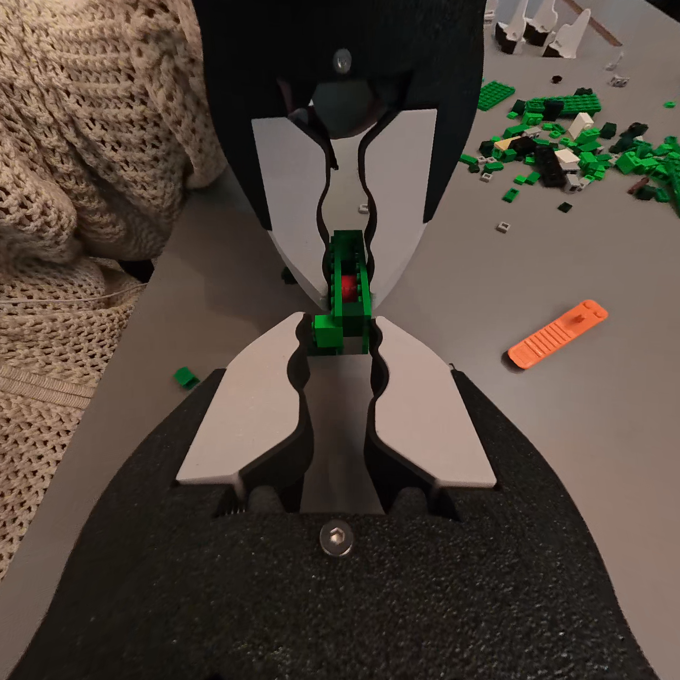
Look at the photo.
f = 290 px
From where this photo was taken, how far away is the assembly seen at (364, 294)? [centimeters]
Maybe 13.5 centimeters.
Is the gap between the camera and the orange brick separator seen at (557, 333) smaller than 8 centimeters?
no
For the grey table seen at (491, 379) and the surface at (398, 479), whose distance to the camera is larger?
The more distant is the grey table seen at (491, 379).
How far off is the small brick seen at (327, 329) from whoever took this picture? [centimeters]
That's 13.2 centimeters.
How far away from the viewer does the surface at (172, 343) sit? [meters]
I'd say 0.182 meters.
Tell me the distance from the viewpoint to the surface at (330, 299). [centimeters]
Approximately 15.5 centimeters.
